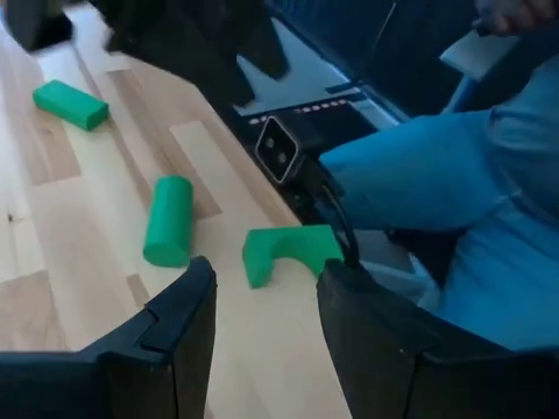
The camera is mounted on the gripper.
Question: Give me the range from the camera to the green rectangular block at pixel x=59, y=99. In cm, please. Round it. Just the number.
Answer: 33

